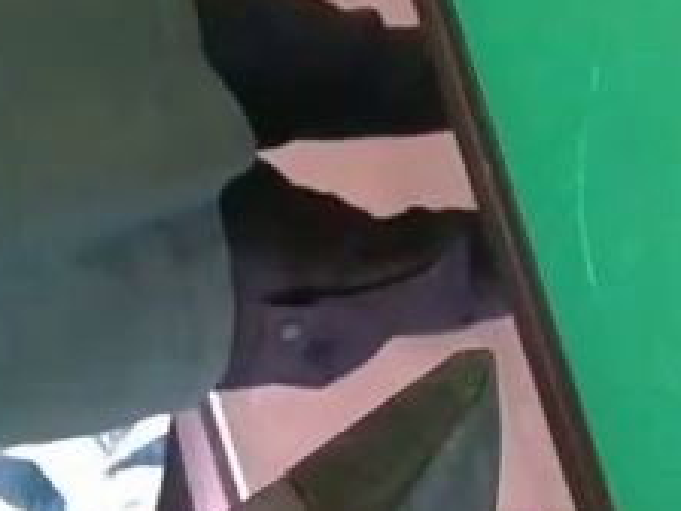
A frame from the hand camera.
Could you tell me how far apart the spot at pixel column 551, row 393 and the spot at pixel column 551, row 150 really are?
Around 99 mm, point to point.
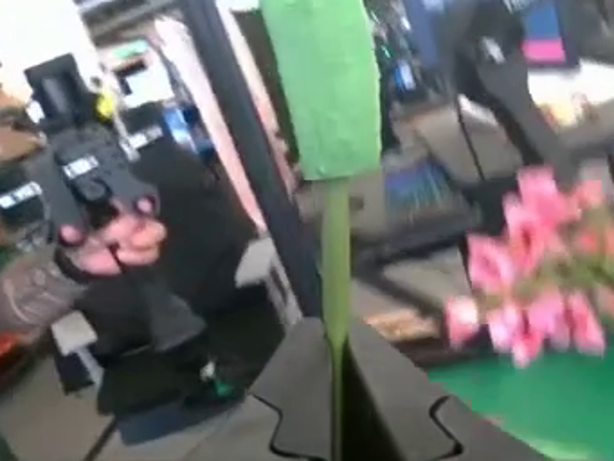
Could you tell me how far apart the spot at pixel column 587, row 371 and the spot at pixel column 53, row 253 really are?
Around 638 mm, point to point.
